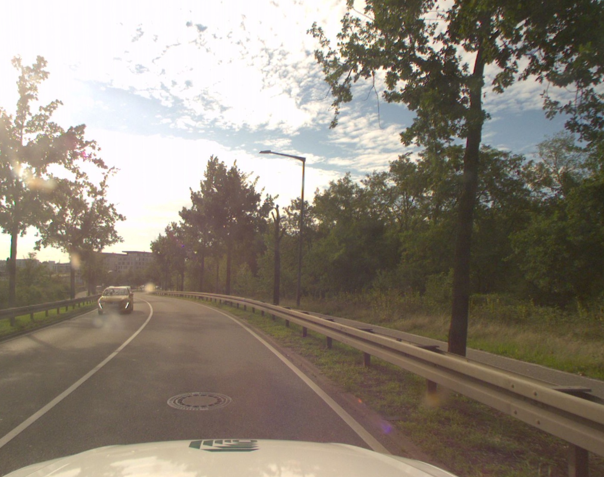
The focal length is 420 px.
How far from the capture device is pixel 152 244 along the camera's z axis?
60.8 metres

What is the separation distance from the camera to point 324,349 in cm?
878

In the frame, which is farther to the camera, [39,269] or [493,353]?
[39,269]

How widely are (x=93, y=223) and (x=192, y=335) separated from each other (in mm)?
18189

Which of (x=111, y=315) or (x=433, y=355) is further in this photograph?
(x=111, y=315)

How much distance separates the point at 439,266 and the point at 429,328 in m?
18.2

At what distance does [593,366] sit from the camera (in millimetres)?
7861

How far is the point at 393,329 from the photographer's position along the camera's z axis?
45.1 feet

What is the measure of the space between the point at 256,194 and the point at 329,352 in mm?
19575

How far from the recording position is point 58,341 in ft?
33.8

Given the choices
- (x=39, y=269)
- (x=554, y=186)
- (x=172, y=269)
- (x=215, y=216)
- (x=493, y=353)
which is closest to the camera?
(x=493, y=353)

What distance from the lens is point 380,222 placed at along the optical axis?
42.7 meters

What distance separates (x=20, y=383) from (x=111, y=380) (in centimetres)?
153

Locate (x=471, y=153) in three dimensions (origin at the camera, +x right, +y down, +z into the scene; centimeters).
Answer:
(220, -111, 645)

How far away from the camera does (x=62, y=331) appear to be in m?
12.7

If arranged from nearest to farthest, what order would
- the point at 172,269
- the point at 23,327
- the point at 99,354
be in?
the point at 99,354, the point at 23,327, the point at 172,269

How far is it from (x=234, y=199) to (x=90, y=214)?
9.17 metres

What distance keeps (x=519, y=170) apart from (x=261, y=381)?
26.8m

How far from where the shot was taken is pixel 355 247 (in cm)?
4314

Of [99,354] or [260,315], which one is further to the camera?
[260,315]

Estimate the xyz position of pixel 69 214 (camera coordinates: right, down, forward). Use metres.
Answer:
(-16.41, -1.76, 27.03)

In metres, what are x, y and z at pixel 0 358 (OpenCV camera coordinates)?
(-6.47, 2.51, 7.67)

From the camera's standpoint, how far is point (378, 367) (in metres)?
7.23
